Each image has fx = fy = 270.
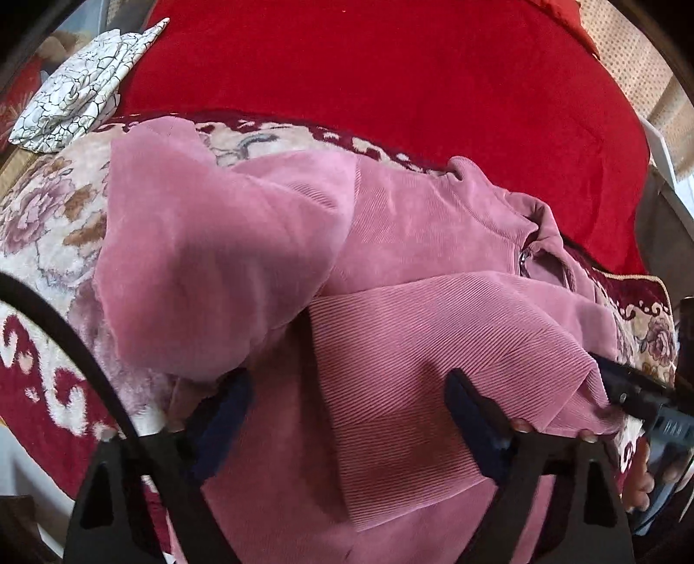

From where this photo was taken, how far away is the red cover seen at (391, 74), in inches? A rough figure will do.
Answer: About 12 inches
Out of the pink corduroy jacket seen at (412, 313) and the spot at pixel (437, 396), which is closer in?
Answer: The spot at pixel (437, 396)
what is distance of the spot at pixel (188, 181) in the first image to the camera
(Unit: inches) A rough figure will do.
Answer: About 3 inches
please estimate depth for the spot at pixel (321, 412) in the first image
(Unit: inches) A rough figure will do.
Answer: About 5 inches
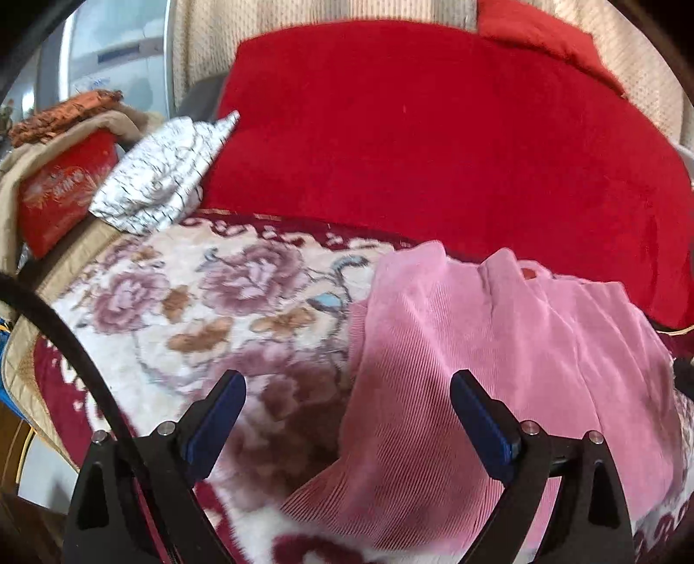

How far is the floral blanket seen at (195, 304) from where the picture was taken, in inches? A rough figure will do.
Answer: About 10 inches
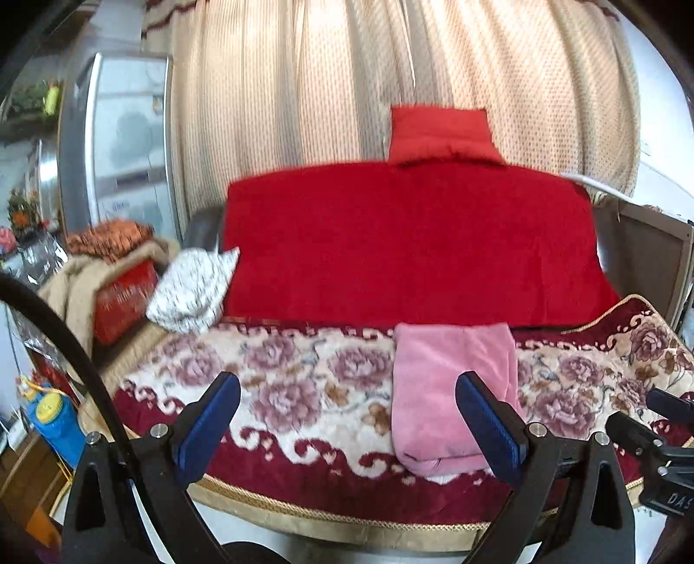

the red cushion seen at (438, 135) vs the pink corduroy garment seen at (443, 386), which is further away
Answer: The red cushion
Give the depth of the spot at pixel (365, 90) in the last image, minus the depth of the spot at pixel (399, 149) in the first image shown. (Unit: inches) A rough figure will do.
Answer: 20 inches
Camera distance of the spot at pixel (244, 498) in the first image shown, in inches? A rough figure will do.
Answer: About 4 inches
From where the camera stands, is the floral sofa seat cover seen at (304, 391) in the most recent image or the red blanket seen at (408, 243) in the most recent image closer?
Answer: The floral sofa seat cover
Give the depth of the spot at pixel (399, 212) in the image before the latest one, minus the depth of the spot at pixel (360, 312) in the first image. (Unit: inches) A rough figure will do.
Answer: 10 inches
